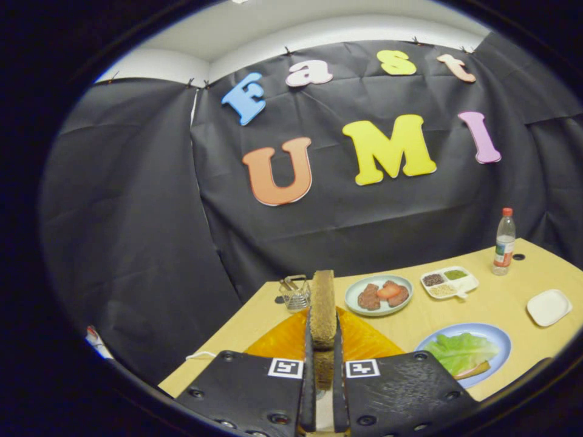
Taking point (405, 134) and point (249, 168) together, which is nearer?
point (405, 134)

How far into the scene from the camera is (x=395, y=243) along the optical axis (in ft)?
2.398

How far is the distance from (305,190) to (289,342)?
0.764 metres

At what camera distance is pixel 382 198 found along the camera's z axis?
731 millimetres

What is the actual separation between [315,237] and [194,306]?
66.7cm

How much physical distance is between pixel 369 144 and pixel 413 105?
32.2 centimetres

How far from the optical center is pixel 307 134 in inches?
30.85

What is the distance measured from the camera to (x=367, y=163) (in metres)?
0.730

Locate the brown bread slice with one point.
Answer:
(323, 308)

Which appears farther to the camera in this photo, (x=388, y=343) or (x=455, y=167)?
(x=455, y=167)

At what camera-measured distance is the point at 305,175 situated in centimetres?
81.0

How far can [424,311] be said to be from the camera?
1.158ft

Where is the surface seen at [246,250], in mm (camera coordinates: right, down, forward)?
(-218, 174, 911)

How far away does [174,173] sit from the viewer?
30.67 inches

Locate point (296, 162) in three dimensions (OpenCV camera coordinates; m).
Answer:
(0.015, -0.273, 0.813)

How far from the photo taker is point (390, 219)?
0.725 meters

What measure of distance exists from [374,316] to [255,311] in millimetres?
388

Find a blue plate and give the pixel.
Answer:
[498, 340]

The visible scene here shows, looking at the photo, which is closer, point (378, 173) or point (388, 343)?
point (388, 343)
